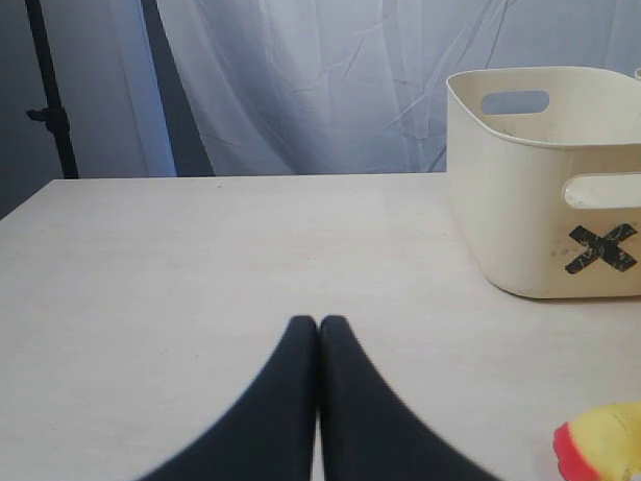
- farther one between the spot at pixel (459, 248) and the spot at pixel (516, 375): the spot at pixel (459, 248)
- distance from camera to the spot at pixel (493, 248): 43.7 cm
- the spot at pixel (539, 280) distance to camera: 42.1 cm
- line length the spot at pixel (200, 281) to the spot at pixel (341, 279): 13.3 cm
